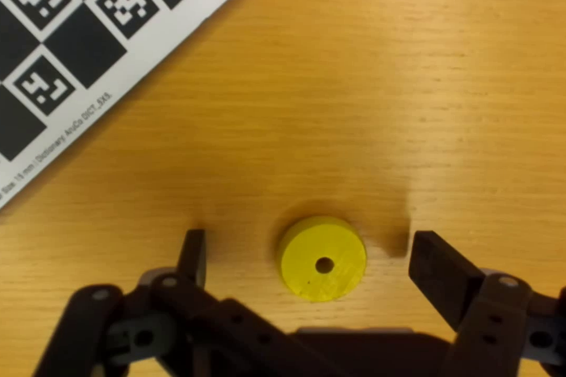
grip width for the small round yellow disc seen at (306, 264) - 3.6 cm
